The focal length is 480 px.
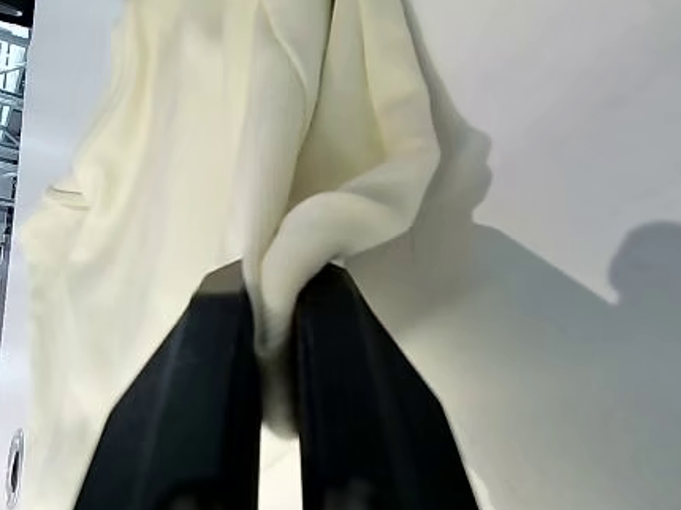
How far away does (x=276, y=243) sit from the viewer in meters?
0.083

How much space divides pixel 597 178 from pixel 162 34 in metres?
0.239

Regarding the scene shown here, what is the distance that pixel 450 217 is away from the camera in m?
0.108

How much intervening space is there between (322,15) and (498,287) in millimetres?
86

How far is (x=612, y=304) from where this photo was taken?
0.085 metres

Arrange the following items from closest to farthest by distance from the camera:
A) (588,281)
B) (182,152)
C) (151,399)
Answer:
(151,399)
(588,281)
(182,152)

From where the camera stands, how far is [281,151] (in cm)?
10.9

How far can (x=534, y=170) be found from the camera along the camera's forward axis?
0.322ft

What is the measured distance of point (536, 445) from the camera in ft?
0.294

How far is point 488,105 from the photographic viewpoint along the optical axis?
0.107 meters

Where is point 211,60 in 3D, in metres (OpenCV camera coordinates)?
(-0.056, -0.084, 0.207)

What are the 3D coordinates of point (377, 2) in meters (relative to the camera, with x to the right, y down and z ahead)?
(0.009, -0.063, 0.121)

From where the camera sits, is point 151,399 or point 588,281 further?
point 588,281

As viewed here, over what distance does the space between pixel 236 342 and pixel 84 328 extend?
245 millimetres

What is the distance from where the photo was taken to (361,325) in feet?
0.228

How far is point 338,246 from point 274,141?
34 millimetres

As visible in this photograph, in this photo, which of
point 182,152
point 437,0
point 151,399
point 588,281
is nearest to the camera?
point 151,399

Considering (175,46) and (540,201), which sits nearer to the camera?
(540,201)

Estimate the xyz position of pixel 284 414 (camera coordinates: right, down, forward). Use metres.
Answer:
(-0.009, 0.025, 0.074)

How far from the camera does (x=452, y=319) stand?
0.342 feet

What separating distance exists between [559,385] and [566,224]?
30mm

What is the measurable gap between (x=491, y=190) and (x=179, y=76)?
17.9 cm

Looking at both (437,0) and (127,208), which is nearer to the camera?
(437,0)
